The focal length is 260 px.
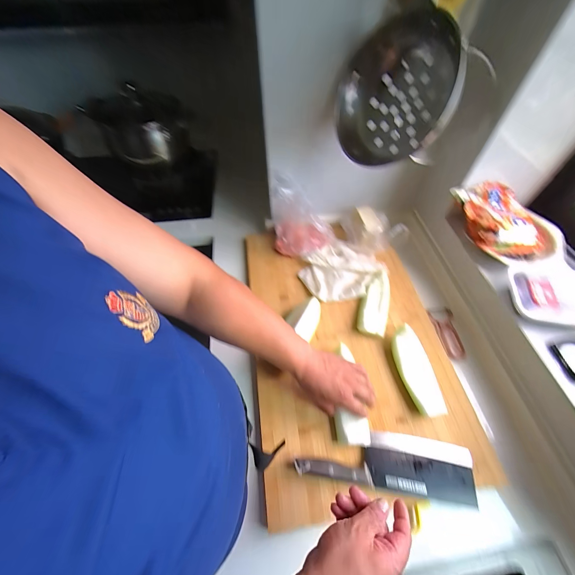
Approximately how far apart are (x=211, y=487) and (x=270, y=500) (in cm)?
23.3

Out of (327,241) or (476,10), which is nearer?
(476,10)

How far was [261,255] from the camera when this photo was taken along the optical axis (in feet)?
2.359

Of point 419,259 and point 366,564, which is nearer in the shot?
point 366,564

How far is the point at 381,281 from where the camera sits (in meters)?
0.622

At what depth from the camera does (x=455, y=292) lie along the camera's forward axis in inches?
26.92

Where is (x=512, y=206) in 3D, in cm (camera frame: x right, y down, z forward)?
(51.8, -18.5, 58.8)

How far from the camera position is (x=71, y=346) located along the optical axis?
0.160 meters

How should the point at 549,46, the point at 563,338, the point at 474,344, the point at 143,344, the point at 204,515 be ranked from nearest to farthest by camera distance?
the point at 143,344 → the point at 204,515 → the point at 549,46 → the point at 563,338 → the point at 474,344

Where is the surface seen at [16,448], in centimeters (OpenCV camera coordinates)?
(-13.8, 8.2, 13.9)

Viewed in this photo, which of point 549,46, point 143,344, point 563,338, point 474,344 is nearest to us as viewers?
point 143,344

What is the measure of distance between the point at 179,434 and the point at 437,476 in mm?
442

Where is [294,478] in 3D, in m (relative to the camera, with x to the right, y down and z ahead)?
(0.014, 0.312, 0.428)

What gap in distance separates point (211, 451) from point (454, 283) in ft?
2.252

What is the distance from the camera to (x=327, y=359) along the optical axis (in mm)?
442

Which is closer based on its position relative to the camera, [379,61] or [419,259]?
[379,61]

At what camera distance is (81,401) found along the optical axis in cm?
16.4

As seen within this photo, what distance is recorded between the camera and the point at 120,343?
0.186 m

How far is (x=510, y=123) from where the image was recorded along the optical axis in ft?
1.583

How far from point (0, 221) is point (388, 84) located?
58.2 centimetres

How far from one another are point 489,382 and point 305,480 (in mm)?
554

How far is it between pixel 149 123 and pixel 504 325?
1038 millimetres

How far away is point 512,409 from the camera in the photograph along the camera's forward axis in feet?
2.025
